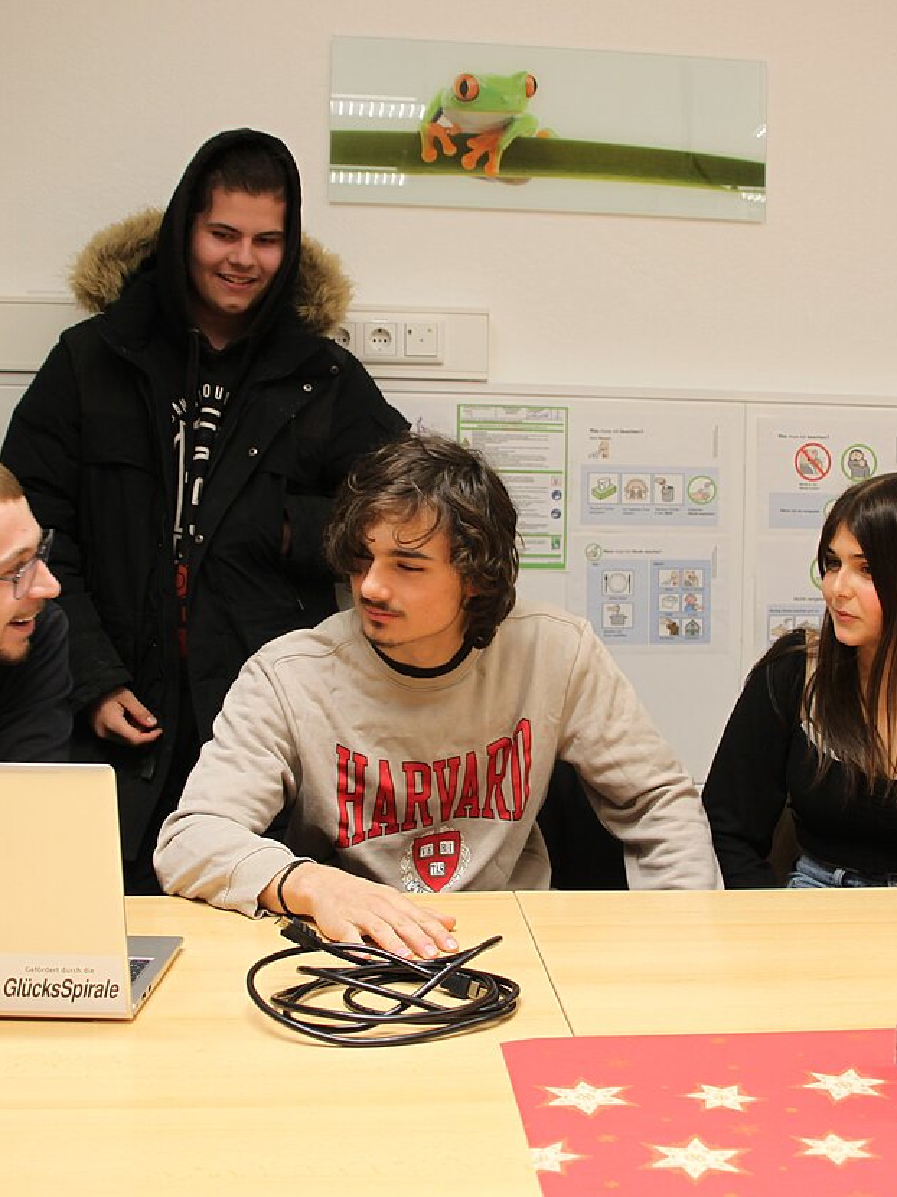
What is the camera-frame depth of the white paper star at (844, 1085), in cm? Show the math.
Opposite edges: (807, 1088), (883, 1081)
True size across the line of sight ≈ 6.0 cm
Size in the image = √((883 - 807)² + (1088 - 1081)²) = 76 px
Focal length ≈ 1190 px
Distance = focal length · true size / size in the image = 1190 · 6.0 / 76 = 93.9 cm
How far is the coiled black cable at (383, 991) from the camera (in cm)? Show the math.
Opposite edges: (244, 979), (520, 1001)
True size across the line of sight ≈ 25.3 cm
Size in the image = √((520 - 244)² + (1001 - 979)²) = 277 px
Distance = focal length · true size / size in the image = 1190 · 25.3 / 277 = 108.7 cm
